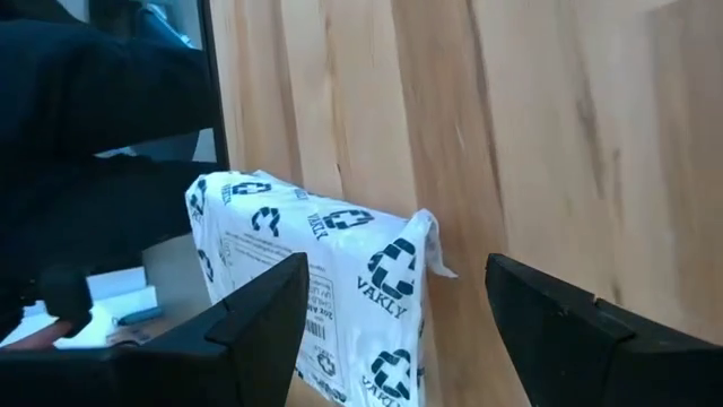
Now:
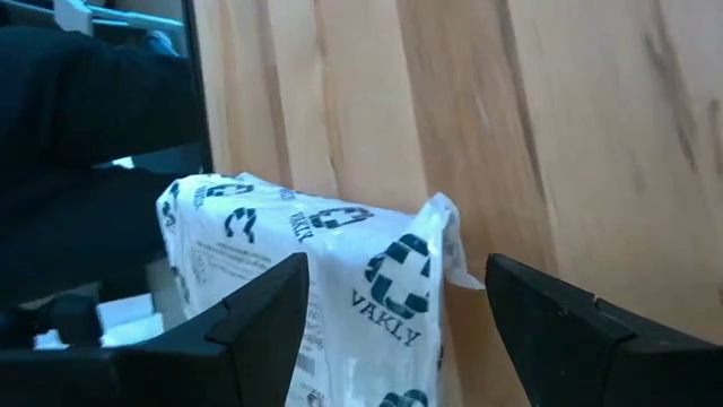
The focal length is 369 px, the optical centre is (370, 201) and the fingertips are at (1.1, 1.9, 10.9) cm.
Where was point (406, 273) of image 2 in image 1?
[397, 266]
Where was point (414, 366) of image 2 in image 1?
[401, 333]
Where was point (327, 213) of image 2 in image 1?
[336, 215]
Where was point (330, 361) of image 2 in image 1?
[338, 329]
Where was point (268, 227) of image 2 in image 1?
[290, 225]
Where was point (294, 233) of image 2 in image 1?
[312, 232]
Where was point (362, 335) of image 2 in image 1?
[363, 310]
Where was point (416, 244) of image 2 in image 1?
[405, 246]
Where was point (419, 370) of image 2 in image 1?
[405, 335]
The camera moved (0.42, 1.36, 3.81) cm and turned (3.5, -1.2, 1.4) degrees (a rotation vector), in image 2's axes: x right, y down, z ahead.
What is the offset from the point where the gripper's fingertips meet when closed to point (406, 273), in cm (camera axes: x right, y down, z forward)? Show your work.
Match in image 1: (397, 266)
Lens distortion: small
Corrected for the turn = (397, 266) rotated by (-3.5, 1.2, -1.4) degrees = (407, 289)
Parallax in y = 289 - 273 = 16 px
Pixels from centre = 289 - 201 = 88 px
Depth = (focal length * move down - pixels from centre * move ahead) / parallax = (369 * 1.36 - 88 * 3.81) / 16 = (501.84 - 335.28) / 16 = 166.56 / 16 = 10.4 cm
Right of the camera = (x - centre x) * depth / focal length = (406 - 370) * 10.4 / 369 = 1.0 cm
Down from the camera = (y - centre y) * depth / focal length = (273 - 201) * 10.4 / 369 = 2.0 cm
From the fingertips = (right, down, depth) - fingertips = (1.0, 2.0, 10.4) - (1.1, 1.9, 10.9) = (-0.1, 0.1, -0.5) cm
Between the fingers? yes
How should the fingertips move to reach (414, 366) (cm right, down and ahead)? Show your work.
Match in image 1: (401, 333)
Lens distortion: small
Corrected for the turn = (401, 333) rotated by (-3.5, 1.2, -1.4) degrees = (413, 358)
Parallax in y = 358 - 366 = -8 px, too small to triangulate
Estimated depth: about 10.9 cm
Right of the camera = (x - centre x) * depth / focal length = (414 - 370) * 10.9 / 369 = 1.3 cm
Down from the camera = (y - centre y) * depth / focal length = (366 - 201) * 10.9 / 369 = 4.9 cm
From the fingertips = (right, down, depth) - fingertips = (1.3, 4.9, 10.9) - (1.1, 1.9, 10.9) = (0.2, 3.0, 0.0) cm
Between the fingers? no
